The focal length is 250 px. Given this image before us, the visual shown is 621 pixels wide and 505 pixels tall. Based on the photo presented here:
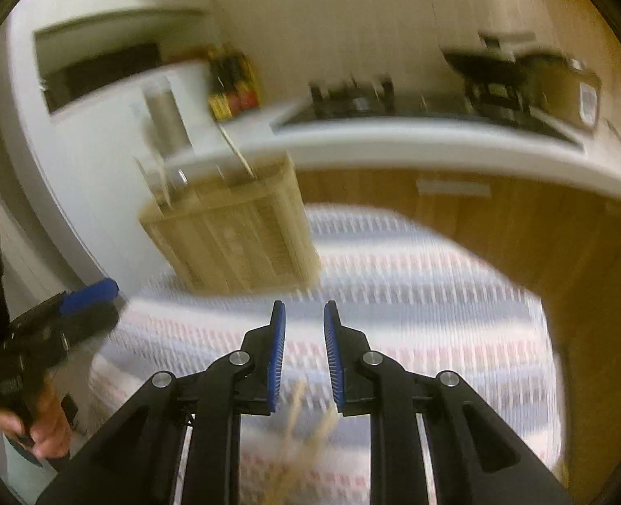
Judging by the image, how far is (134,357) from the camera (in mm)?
280

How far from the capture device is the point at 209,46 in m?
0.69

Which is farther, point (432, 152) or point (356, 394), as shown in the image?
point (432, 152)

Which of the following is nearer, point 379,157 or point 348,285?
point 348,285

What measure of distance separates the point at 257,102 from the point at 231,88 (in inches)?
5.79

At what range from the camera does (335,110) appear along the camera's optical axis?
548 mm

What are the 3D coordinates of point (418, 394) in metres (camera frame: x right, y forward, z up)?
(0.034, 0.065, -0.044)

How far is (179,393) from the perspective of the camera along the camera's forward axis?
65mm

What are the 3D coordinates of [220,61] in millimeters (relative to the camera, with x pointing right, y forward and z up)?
(-304, 641, 649)

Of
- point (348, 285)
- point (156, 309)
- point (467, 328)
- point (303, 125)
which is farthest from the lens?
point (303, 125)

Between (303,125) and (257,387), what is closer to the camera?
(257,387)

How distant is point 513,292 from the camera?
23.6cm

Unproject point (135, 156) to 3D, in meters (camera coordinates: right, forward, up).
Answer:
(-0.446, 0.502, 0.244)

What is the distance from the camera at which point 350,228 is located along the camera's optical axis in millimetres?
377

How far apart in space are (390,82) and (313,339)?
650 mm

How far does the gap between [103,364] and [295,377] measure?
0.32 meters

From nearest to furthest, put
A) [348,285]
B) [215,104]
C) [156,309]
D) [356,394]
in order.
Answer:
[356,394], [348,285], [156,309], [215,104]

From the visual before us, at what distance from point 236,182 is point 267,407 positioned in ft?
0.70

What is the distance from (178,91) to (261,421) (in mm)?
850

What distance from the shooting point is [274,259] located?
27.7 cm

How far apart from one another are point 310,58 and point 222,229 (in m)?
0.86

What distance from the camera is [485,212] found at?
0.40 m

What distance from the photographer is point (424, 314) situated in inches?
9.95
